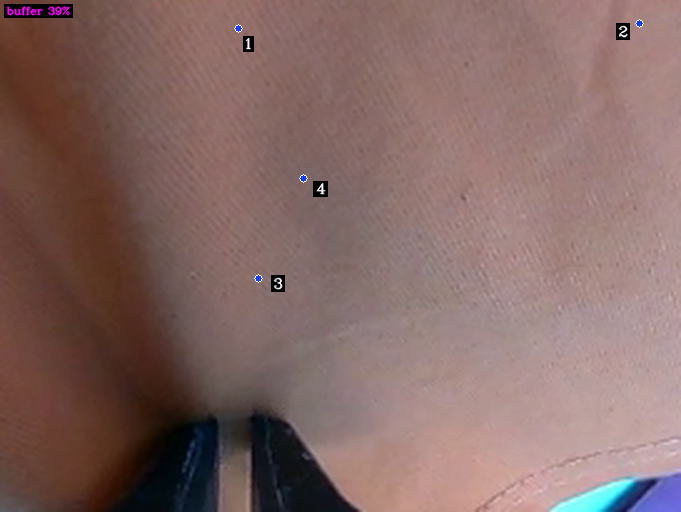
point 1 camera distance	0.095 metres
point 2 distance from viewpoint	0.112 metres
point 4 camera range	0.111 metres
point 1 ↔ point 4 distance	0.021 metres
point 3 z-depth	0.120 metres
